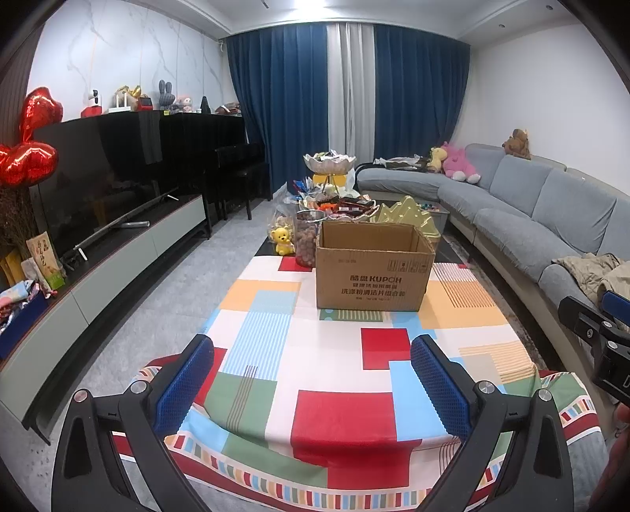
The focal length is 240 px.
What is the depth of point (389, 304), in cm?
49.9
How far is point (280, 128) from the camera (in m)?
2.523
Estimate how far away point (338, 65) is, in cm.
206.7
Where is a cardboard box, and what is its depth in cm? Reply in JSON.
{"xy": [370, 267], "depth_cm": 45.8}
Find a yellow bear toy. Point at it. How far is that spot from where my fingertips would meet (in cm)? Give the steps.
Where the fingertips would meet: pixel (311, 330), depth ≈ 13.1 cm
Yellow bear toy: pixel (278, 235), depth ≈ 72.6 cm
Forward = object depth - fingertip depth = 72.6 - 13.1 = 59.5 cm
Right of the fingertips ≈ -10.0 cm
Down from the fingertips ≈ -13.2 cm
Straight-line distance = sqrt(forward^2 + right^2 + down^2) = sqrt(59.5^2 + (-10.0)^2 + (-13.2)^2) = 61.8 cm
